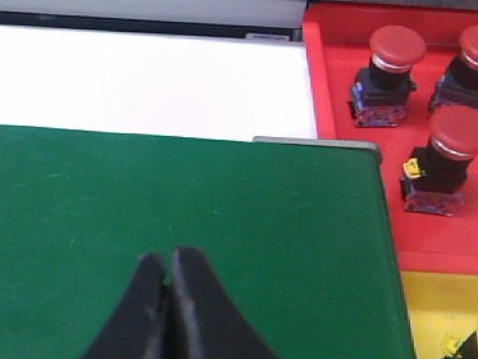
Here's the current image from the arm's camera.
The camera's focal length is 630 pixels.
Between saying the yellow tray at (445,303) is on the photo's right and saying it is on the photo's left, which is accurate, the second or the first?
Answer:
the first
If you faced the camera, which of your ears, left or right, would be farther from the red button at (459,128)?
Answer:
right
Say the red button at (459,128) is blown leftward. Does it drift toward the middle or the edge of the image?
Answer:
the middle
